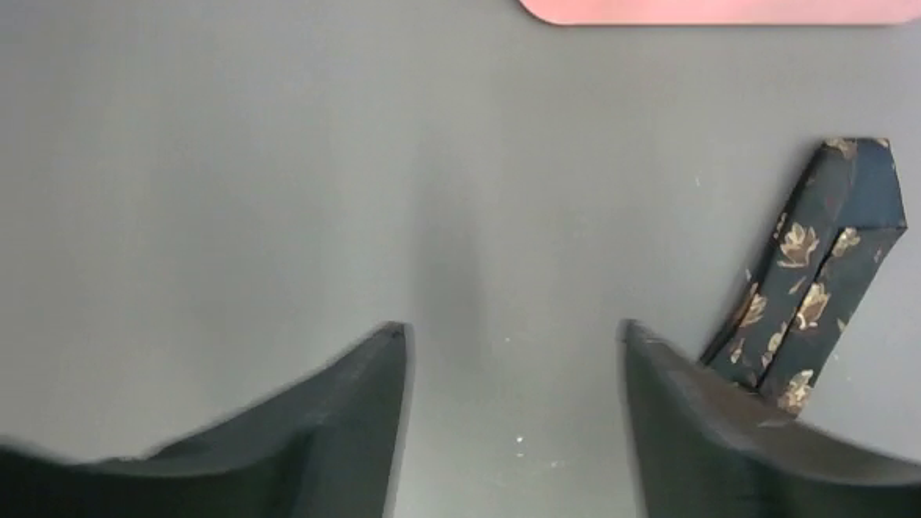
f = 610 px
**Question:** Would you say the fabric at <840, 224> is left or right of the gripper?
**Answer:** right

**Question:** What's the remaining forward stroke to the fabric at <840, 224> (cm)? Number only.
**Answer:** 16.2

